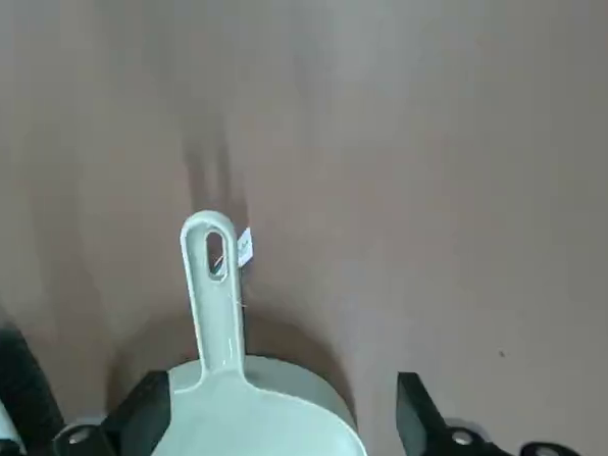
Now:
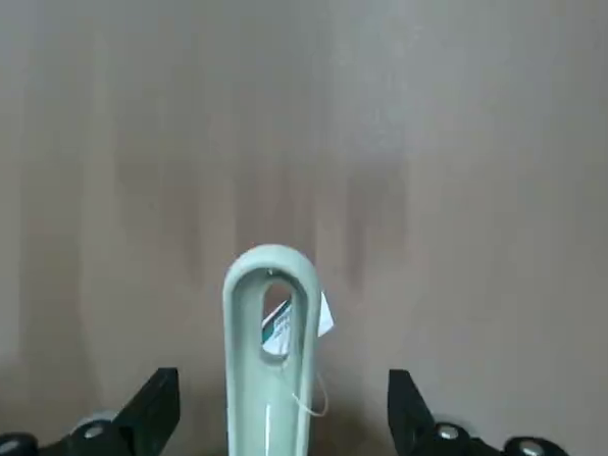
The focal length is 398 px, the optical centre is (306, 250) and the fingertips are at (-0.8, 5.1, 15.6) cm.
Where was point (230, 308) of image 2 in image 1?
[185, 249]
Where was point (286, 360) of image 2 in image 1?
[223, 276]
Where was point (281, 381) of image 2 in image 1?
[220, 288]
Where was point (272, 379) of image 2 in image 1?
[216, 289]
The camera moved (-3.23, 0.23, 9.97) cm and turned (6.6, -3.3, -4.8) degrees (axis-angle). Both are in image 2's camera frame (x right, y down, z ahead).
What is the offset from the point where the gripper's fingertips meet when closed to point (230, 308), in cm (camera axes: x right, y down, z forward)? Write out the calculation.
In image 1: (185, 249)
Lens distortion: small
With the camera's turn undone = (185, 249) rotated by (-6.6, 3.3, 4.8) degrees = (208, 286)
Disparity in x = 208 − 230 = -22 px
Pixels from centre = 208 − 306 = -98 px
Depth = (focal length × move right − pixels from centre × move ahead) / disparity = (398 × (-3.23) − (-98) × 9.97) / (-22) = (-1285.54 − (-977.06)) / (-22) = -308.48 / (-22) = 14.0 cm
Right of the camera = (x − centre x) × depth / focal length = (230 − 306) × 14.0 / 398 = -2.7 cm
Down from the camera = (y − centre y) × depth / focal length = (308 − 250) × 14.0 / 398 = 2.0 cm
Offset = (right, down, depth) − fingertips = (-2.7, 2.0, 14.0) − (-0.8, 5.1, 15.6) = (-1.9, -3.1, -1.6) cm
Between the fingers? no
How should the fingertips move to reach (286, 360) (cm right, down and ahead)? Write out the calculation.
In image 1: (223, 276)
Lens distortion: small
With the camera's turn undone = (223, 276) rotated by (-6.6, 3.3, 4.8) degrees = (242, 316)
Disparity in x = 242 − 286 = -44 px
Pixels from centre = 242 − 306 = -64 px
Depth = (focal length × move right − pixels from centre × move ahead) / disparity = (398 × (-3.23) − (-64) × 9.97) / (-44) = (-1285.54 − (-638.08)) / (-44) = -647.46 / (-44) = 14.7 cm
Right of the camera = (x − centre x) × depth / focal length = (286 − 306) × 14.7 / 398 = -0.7 cm
Down from the camera = (y − centre y) × depth / focal length = (360 − 250) × 14.7 / 398 = 4.1 cm
Offset = (right, down, depth) − fingertips = (-0.7, 4.1, 14.7) − (-0.8, 5.1, 15.6) = (0.1, -1.0, -0.9) cm
Between the fingers? maybe
